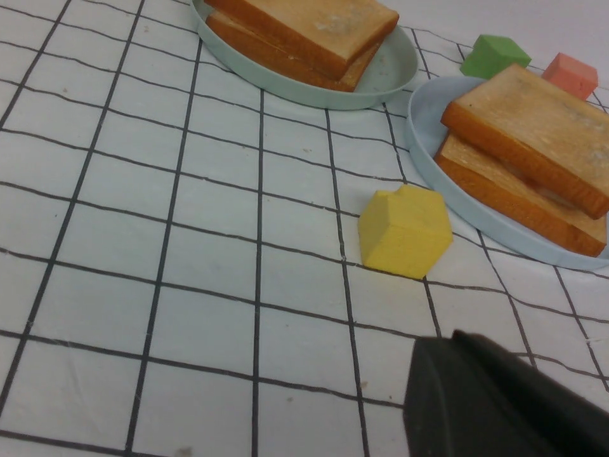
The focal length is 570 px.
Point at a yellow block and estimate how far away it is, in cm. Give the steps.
Position in the image: (405, 230)
Opposite edges: (359, 218), (451, 242)
Apparent size = √((451 - 359)² + (242 - 218)²) = 95 px
Actual size ≈ 5.3 cm
Distance from the camera = focal length · actual size / apparent size = 570 · 5.3 / 95 = 31.8 cm
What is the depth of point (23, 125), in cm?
32.1
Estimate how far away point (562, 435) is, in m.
0.082
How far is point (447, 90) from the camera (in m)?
0.467
